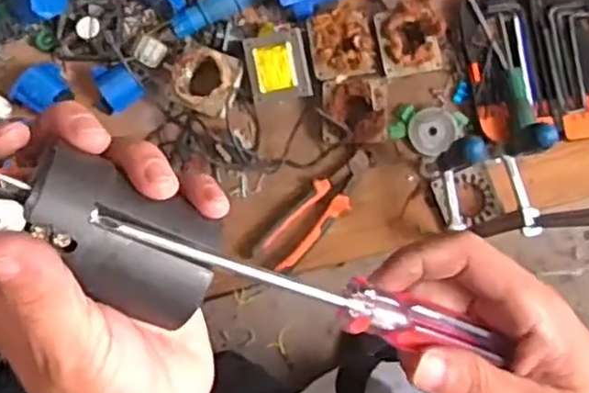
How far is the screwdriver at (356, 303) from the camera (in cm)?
26.0
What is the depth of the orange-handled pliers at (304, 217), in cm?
87.8
